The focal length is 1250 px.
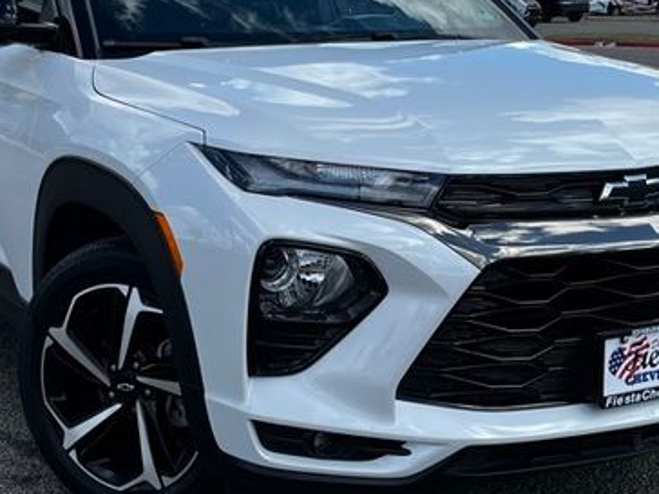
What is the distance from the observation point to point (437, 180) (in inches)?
108

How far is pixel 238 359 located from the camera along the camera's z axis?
9.32 feet

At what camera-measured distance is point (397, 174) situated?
9.05 ft

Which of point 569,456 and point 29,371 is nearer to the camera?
point 569,456

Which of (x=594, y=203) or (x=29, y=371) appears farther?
(x=29, y=371)

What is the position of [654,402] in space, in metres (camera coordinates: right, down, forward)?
(0.77, 0.37, 2.98)

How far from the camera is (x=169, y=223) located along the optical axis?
2.96 m

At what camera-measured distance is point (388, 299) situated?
107 inches

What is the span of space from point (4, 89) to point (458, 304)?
1.84 meters

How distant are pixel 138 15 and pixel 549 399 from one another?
68.0 inches

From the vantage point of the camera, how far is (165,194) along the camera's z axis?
2.97 metres

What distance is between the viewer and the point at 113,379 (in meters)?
3.30

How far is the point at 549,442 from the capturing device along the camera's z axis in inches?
113

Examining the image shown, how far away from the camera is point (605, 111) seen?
3.09 m

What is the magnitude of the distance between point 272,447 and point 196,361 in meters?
0.27

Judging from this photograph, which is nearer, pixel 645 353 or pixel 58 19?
pixel 645 353

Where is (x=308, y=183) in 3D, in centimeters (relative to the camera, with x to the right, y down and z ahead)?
(-5, -14, 279)

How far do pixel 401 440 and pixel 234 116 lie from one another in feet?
2.79

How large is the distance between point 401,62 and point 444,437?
119 centimetres

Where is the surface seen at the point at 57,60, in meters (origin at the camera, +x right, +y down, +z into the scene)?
(-0.80, -0.54, 3.62)

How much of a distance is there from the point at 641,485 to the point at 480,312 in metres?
1.21
